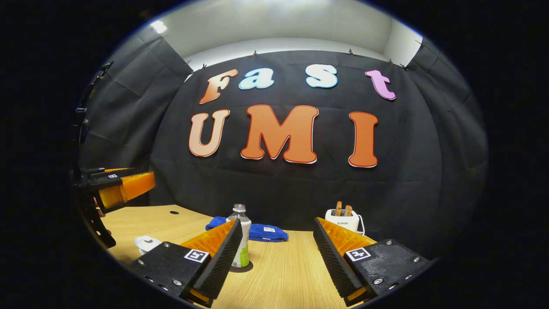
- What's the straight distance from the spot at pixel (178, 187) over to the spot at pixel (187, 186) in centimeters? Reply in plain English.
- My estimate is 8.6 cm.
- what depth is the spot at pixel (187, 186) at
Give it in centimeters. Reply in plain English.
- Somewhere near 70.3 cm.
- Would the spot at pixel (264, 239) be more than 60 cm from the camera in this shot? True or false?
- false
- What's the depth of the spot at pixel (324, 254) in this frame in centimeters? Reply in plain English.
- 8.5 cm.
- From the viewpoint of this shot, is the spot at pixel (197, 200) under 51 cm away? True or false?
- false
